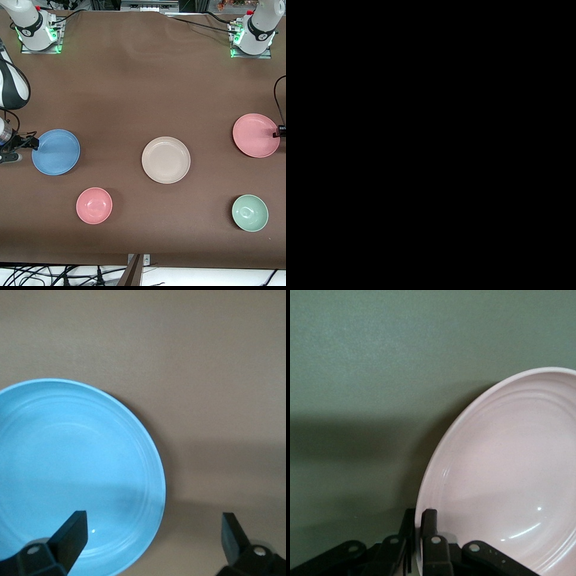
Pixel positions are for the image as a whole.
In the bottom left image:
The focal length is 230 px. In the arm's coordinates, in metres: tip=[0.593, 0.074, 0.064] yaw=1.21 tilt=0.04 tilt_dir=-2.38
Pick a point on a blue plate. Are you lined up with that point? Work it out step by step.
Blue plate: pixel (57, 469)
Where the gripper would land: (162, 492)
Offset right in the image ~ -0.106 m
Offset up in the image ~ 0.020 m
Image right, in the arm's axes = (cos(yaw), sin(yaw)) = (cos(1.21), sin(1.21)) = (0.353, 0.936)
Image up, in the arm's axes = (-sin(yaw), cos(yaw)) = (-0.936, 0.353)
Move = offset right * image right + offset up * image up = -0.106 * (0.353, 0.936) + 0.020 * (-0.936, 0.353) = (-0.056, -0.092) m
Target = tip + move = (0.593, 0.074) + (-0.056, -0.092) = (0.537, -0.018) m
Distance to move = sqrt((-0.056)**2 + (-0.092)**2) = 0.108 m
Lined up (within 0.02 m)? 0.108 >= 0.02, so no
